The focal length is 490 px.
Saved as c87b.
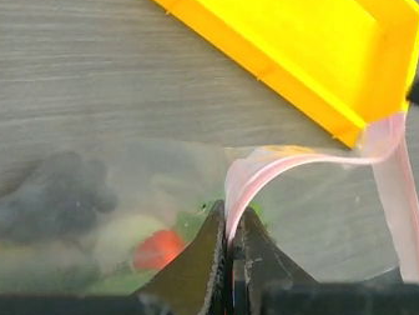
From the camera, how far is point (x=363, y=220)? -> Point (x=363, y=220) sits about 23.8 inches away.
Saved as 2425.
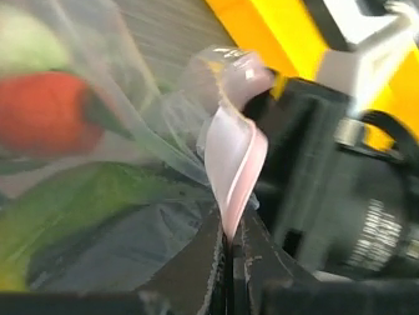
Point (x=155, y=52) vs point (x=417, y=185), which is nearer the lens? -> Should be point (x=417, y=185).
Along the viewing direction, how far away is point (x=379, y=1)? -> Roughly 7.1 inches from the viewpoint.
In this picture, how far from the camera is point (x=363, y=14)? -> That's 7.1 inches.
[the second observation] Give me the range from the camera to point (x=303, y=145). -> Close to 6.2 inches.
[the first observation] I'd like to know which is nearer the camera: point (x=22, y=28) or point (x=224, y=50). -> Point (x=22, y=28) is closer.
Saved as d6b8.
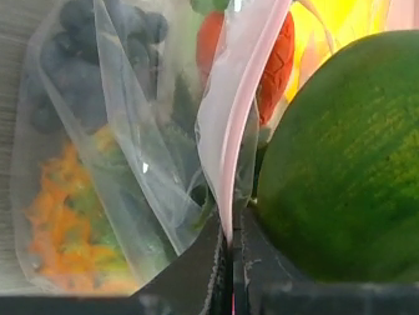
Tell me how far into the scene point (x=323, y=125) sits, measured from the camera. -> It's roughly 4.5 inches from the lens.
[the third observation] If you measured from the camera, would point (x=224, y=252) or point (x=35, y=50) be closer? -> I'd say point (x=224, y=252).
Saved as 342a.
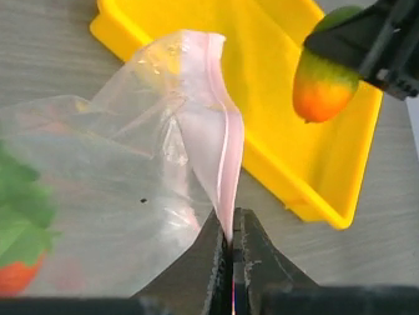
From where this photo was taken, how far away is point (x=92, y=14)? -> The depth is 19.1 inches.
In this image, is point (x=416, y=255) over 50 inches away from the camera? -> nope
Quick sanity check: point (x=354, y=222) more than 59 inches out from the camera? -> nope
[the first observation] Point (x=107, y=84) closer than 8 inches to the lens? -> nope
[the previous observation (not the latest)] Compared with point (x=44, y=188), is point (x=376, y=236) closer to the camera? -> yep
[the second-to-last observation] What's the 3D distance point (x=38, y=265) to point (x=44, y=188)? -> They're about 1.7 inches apart.
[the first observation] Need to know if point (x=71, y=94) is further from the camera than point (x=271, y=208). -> nope
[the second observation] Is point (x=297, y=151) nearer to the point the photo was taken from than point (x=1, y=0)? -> yep
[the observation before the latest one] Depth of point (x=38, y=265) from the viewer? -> It's roughly 11.0 inches from the lens.
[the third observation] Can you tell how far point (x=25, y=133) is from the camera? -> Approximately 11.3 inches.
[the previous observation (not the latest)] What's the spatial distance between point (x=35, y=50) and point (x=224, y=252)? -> I'd say 9.0 inches.
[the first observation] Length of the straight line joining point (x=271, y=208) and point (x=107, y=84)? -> Estimated: 8.5 inches.
